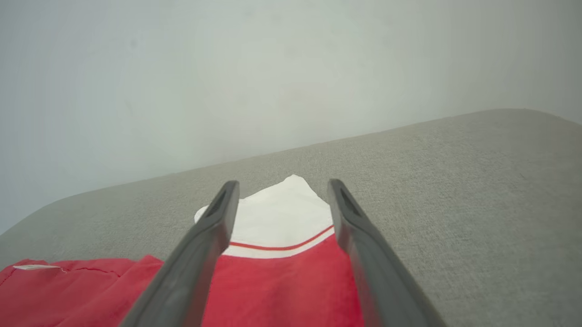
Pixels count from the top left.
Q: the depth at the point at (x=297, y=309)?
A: 14.5 cm
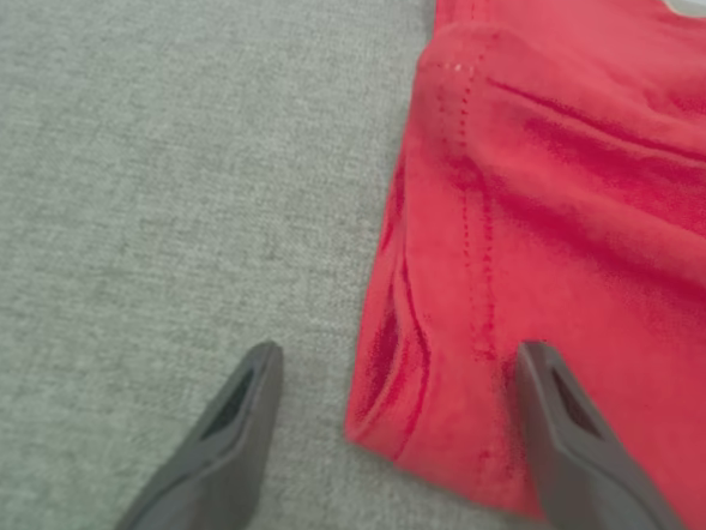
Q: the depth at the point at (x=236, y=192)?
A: 13.0 cm
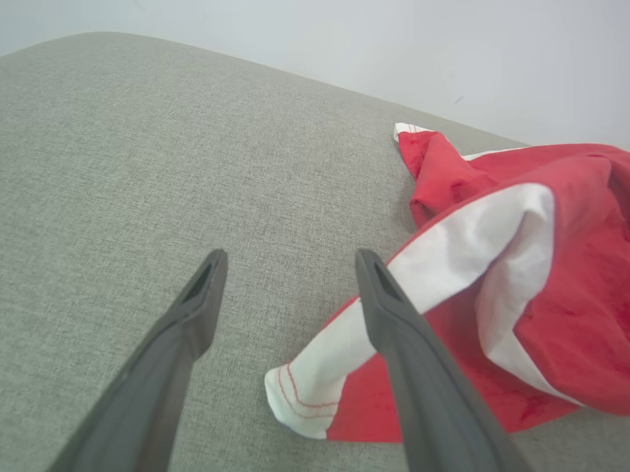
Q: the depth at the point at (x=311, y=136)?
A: 27.0 cm
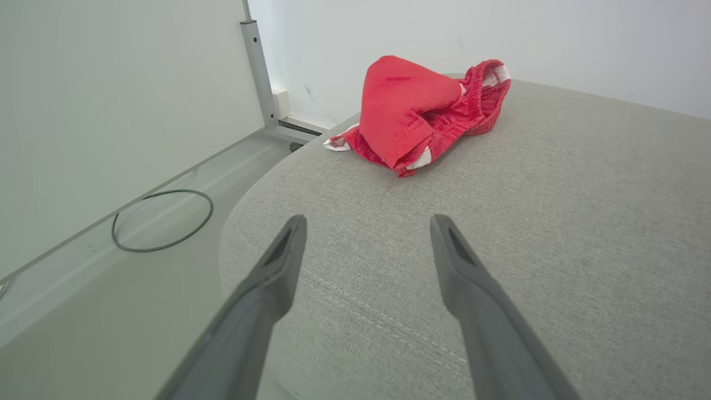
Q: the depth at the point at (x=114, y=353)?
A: 51.4 cm
